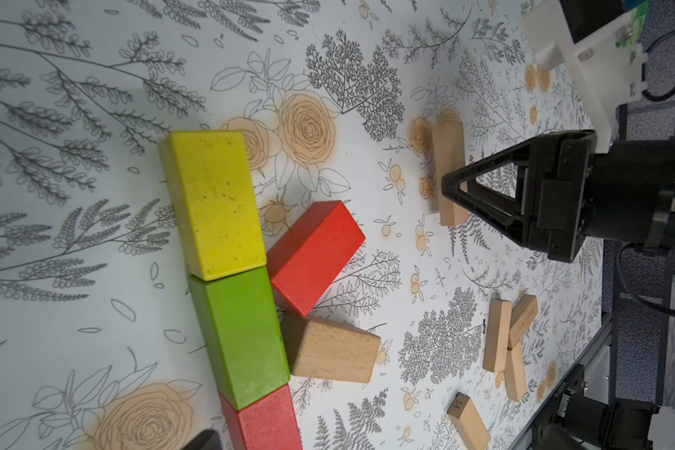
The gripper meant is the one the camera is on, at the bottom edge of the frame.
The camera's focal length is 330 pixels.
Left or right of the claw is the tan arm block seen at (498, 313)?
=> My answer: right.
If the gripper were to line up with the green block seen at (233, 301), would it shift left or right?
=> Left, I think.
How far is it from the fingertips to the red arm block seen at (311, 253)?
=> 10.3 cm away.
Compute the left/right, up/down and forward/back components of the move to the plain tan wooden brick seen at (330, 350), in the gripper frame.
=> It's 2.6 cm left, 4.3 cm down and 8.5 cm forward.
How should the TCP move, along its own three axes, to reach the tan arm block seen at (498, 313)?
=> In gripper coordinates, the offset from the fingertips to the tan arm block seen at (498, 313) is 13.6 cm right, 12.6 cm down and 23.3 cm forward.
